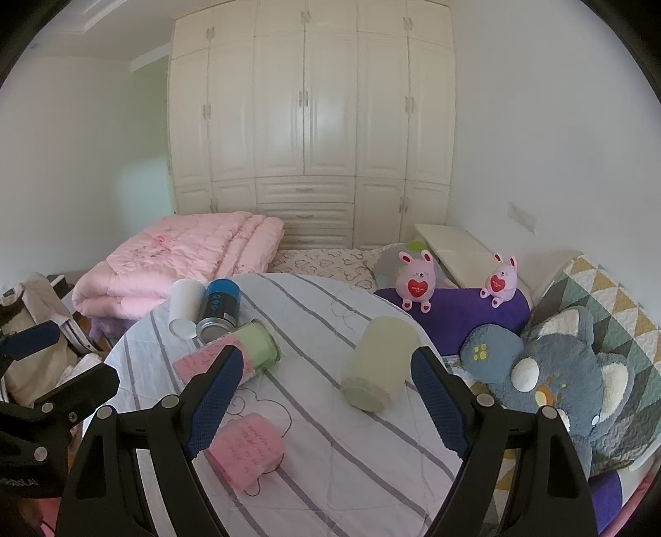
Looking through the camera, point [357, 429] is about 0.25m away.
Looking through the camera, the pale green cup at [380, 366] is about 0.27m away.
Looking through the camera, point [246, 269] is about 1.09m away.
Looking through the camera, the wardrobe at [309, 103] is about 1.57m away.
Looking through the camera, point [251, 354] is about 0.30m away.
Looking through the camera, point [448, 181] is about 1.80m away.
